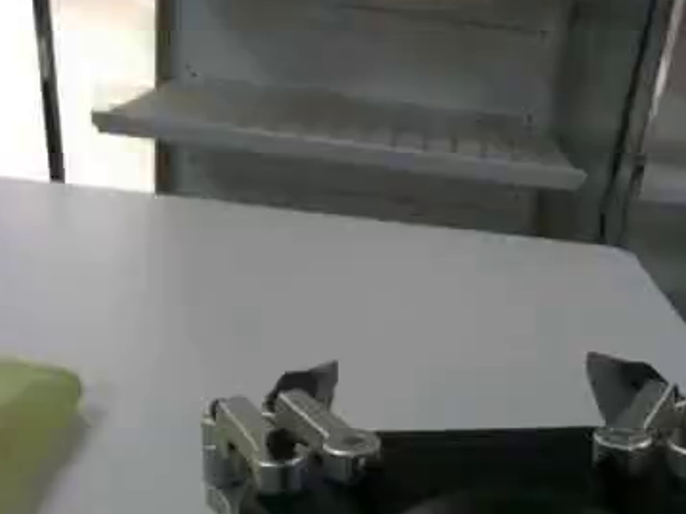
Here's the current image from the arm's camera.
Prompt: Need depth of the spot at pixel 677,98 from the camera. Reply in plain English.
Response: Its depth is about 1.37 m.

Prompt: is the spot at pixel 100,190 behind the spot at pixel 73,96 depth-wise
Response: No.

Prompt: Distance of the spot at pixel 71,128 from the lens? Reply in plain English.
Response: It's 1.89 m away.

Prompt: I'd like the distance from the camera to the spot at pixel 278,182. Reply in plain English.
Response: 1.59 m.

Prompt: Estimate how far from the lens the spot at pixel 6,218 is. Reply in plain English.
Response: I'd say 0.59 m.

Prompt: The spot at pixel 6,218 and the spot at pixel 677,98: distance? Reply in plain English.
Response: ~1.37 m

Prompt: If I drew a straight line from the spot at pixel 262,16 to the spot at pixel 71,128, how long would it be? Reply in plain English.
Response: Somewhere around 0.73 m.

